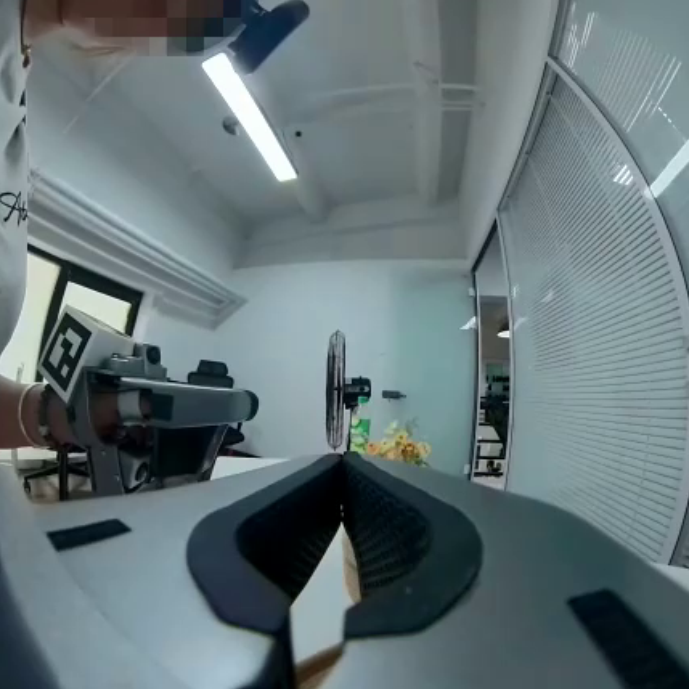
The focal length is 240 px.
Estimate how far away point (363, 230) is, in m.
2.898
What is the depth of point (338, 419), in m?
1.493
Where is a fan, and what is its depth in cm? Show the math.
Position in the image: (344, 394)
Opposite edges: (326, 390), (370, 390)
Size in the image = 370 - 326 = 44 px
Real size ≈ 27.6 cm
Depth = focal length * real size / size in the image = 240 * 27.6 / 44 = 150.5 cm
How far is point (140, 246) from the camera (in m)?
1.708
